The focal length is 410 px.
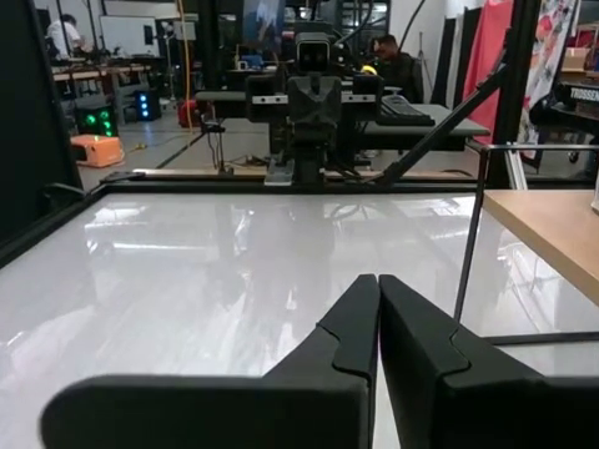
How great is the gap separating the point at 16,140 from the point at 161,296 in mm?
1435

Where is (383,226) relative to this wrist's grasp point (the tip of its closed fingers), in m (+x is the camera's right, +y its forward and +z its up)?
(0.108, 0.496, 0.017)

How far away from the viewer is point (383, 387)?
0.31 metres

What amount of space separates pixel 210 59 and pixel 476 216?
101.1cm

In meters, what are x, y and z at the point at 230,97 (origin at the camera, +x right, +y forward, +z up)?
(-0.180, 1.096, 0.336)

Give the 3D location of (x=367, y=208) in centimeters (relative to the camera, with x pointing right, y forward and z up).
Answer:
(11.5, 67.2, 2.6)

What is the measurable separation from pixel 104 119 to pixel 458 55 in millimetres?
4321

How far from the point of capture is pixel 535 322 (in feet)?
1.24

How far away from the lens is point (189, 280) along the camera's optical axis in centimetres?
47.1

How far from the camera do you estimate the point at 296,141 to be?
2.378ft

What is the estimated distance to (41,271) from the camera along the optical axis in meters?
0.49

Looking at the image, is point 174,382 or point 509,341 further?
point 509,341

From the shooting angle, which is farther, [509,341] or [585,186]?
[585,186]

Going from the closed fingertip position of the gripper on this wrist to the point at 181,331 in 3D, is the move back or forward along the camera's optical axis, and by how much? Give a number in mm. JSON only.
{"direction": "forward", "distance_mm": 277}

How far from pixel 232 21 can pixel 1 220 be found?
3.441 ft

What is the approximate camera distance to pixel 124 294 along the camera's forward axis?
1.455ft

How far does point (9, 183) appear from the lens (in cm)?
150.2

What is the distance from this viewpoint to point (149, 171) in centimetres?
85.9

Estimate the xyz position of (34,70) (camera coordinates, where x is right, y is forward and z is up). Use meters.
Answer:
(-0.982, 1.599, 0.575)

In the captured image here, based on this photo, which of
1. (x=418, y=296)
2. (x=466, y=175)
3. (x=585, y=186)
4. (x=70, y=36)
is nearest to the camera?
(x=418, y=296)

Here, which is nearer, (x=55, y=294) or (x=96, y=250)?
(x=55, y=294)

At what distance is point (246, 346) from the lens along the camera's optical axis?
0.36 metres

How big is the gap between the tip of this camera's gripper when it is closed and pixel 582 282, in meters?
0.14

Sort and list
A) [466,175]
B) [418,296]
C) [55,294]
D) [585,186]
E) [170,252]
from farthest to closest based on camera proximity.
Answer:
1. [466,175]
2. [585,186]
3. [170,252]
4. [55,294]
5. [418,296]

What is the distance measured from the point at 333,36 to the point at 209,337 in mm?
431

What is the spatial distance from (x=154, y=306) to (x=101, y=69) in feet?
17.45

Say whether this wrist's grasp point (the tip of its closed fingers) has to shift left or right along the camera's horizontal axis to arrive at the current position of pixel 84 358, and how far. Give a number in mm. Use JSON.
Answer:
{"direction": "left", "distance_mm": 200}
